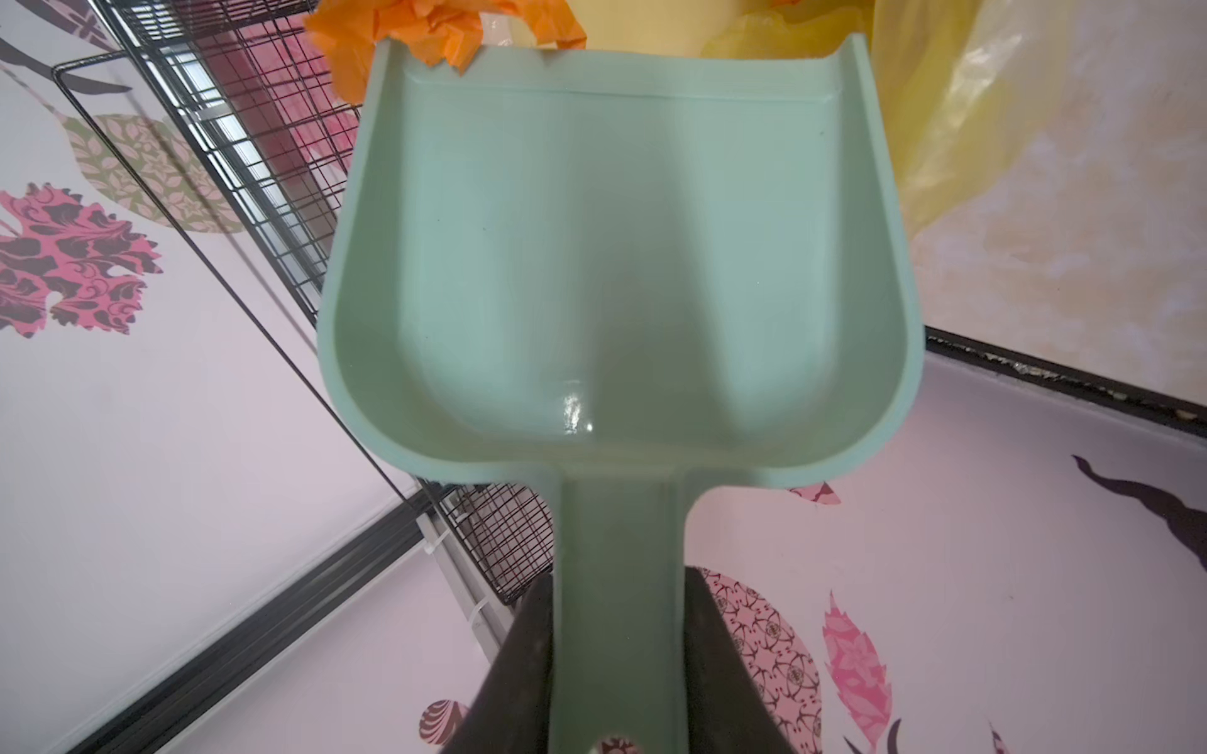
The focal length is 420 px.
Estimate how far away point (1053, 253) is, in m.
0.30
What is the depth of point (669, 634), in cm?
7.2
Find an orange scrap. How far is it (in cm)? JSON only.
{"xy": [437, 27], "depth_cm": 12.0}
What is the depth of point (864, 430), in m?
0.09
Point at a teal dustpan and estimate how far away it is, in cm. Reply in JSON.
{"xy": [618, 320], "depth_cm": 12.8}
